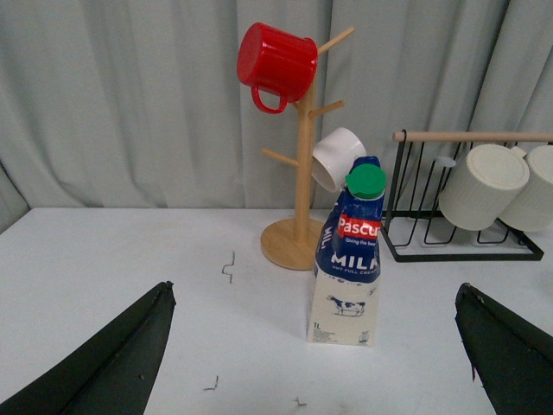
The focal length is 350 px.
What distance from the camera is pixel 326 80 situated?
493mm

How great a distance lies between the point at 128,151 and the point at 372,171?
42.8 cm

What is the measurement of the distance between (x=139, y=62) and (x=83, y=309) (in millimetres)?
336

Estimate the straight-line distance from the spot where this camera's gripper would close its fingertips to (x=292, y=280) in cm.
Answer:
38.6

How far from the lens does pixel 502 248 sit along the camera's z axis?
0.535 meters

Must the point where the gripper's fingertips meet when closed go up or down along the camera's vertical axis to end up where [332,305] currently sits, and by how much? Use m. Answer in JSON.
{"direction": "down", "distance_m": 0.071}

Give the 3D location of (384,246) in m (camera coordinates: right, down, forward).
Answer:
(0.170, 0.054, 0.547)

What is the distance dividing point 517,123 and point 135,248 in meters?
0.632

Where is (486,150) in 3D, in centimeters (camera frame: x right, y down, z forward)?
(27.3, -8.1, 44.7)

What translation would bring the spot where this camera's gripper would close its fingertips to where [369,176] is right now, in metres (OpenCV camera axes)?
(0.070, -0.052, 0.193)

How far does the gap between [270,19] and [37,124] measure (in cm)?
39.6

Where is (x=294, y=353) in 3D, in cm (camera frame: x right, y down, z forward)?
(1.9, 15.5, 38.0)

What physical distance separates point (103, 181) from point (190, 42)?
288 mm

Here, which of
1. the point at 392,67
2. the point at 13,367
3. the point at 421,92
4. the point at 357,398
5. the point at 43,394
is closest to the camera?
the point at 43,394

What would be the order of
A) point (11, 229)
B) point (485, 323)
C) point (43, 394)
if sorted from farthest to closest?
point (11, 229) → point (485, 323) → point (43, 394)

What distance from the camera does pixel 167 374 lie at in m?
0.357

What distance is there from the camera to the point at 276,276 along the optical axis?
1.598 ft

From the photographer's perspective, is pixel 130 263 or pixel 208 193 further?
pixel 208 193

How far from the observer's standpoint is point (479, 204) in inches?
17.50

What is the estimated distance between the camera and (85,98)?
0.503m

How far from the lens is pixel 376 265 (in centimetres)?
30.9

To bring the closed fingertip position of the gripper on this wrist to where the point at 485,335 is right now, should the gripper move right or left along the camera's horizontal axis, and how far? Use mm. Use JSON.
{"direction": "right", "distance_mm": 44}

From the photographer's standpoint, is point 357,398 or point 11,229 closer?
point 357,398

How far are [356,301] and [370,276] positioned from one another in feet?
0.119

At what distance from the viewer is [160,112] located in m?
0.516

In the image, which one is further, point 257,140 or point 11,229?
point 11,229

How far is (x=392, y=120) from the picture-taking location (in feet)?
1.780
